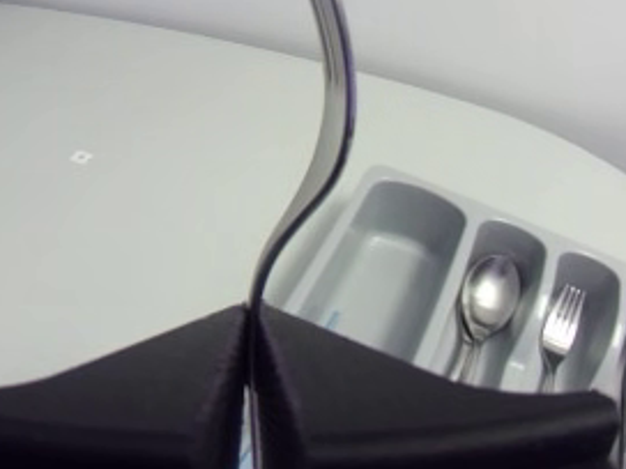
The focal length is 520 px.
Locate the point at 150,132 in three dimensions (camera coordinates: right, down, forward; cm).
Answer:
(-15.9, -9.9, 48.9)

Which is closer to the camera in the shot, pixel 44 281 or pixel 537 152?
pixel 44 281

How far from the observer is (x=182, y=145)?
0.48 meters

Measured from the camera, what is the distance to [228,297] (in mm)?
375

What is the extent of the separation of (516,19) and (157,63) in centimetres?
41.9

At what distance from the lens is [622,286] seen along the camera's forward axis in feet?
1.10

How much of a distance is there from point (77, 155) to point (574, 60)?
0.54m

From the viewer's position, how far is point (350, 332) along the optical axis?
1.185 feet

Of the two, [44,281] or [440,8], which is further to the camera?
[440,8]

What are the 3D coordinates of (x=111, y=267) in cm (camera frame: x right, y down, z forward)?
(-15.2, 2.8, 37.8)

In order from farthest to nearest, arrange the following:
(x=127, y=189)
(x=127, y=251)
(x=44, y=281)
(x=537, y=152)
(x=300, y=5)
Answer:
(x=300, y=5) > (x=537, y=152) > (x=127, y=189) > (x=127, y=251) > (x=44, y=281)

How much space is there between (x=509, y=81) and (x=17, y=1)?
0.76 metres

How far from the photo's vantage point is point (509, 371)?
32.1 centimetres

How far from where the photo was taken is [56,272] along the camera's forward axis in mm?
367

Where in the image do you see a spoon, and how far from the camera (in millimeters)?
(486,290), 365 millimeters

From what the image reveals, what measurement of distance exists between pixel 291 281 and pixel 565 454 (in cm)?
34.5

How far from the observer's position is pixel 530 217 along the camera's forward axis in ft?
1.51

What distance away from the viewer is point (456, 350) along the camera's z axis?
0.35 metres
